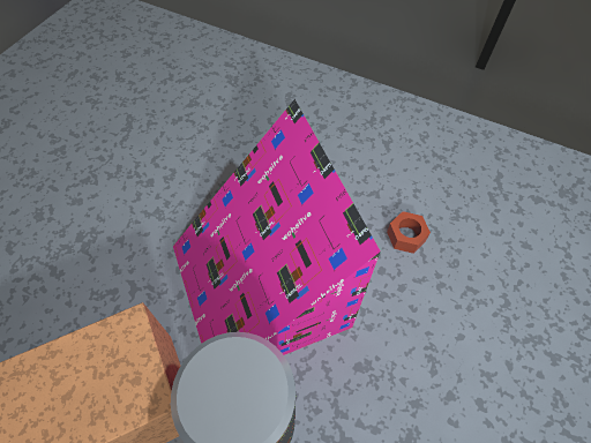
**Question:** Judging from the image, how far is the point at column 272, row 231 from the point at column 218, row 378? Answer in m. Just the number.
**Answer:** 0.116

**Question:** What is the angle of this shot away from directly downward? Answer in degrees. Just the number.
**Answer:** 31

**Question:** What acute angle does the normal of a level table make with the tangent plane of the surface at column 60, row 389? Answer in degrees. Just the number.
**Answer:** 90

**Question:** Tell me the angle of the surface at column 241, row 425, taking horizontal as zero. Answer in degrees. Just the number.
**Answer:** 0

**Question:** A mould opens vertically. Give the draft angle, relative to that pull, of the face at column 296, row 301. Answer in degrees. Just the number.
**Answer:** 41

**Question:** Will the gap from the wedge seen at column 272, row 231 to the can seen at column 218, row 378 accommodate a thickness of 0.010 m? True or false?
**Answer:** false

